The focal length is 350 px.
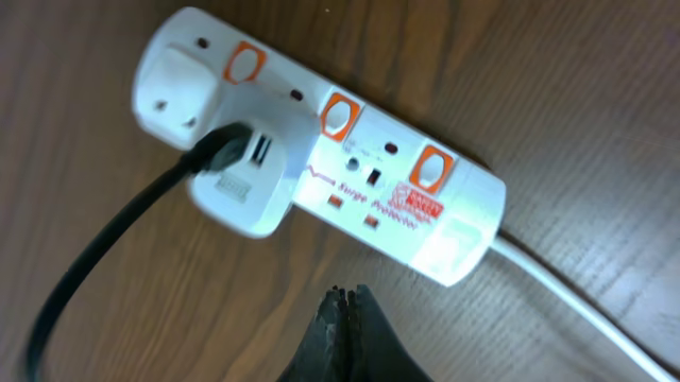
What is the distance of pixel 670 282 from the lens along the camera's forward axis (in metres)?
0.19

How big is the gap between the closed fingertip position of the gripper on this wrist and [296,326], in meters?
0.17

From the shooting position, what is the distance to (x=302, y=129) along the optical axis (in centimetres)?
15.3

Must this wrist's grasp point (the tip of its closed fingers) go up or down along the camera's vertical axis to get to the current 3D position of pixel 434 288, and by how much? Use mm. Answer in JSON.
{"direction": "down", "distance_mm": 29}

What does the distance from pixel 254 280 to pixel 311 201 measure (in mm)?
90

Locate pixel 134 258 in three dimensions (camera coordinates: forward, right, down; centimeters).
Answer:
(25.9, -15.3, 5.2)

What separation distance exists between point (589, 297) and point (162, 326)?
0.997 ft

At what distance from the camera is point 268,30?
0.631 feet

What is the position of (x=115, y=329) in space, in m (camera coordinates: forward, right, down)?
(0.286, -0.186, 0.117)

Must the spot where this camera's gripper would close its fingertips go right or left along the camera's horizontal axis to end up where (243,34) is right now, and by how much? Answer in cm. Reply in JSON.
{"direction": "left", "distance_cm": 4.9}

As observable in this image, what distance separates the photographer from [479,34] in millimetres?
175

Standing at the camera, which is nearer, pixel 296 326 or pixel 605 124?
pixel 605 124

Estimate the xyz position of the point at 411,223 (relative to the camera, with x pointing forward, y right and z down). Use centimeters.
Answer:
(18.5, 4.0, 1.8)

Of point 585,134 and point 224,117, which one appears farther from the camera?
point 585,134

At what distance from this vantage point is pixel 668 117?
0.560 ft

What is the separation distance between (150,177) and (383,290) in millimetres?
175

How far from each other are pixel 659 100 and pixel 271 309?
258mm

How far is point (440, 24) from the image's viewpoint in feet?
0.58

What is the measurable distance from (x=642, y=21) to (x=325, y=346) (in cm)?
20.6

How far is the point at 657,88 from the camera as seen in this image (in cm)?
16.8

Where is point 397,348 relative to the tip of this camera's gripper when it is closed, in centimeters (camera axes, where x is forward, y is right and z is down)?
(-3.3, 1.1, -0.6)

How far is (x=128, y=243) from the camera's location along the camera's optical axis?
0.26 metres

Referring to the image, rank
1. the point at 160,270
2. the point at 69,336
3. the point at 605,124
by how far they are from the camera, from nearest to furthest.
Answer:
the point at 605,124
the point at 160,270
the point at 69,336

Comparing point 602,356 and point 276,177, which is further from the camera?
point 602,356

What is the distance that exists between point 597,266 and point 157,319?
0.31 meters

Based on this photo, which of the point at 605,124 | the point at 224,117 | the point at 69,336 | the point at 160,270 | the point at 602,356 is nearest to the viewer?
the point at 224,117

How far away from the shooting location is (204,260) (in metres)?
0.25
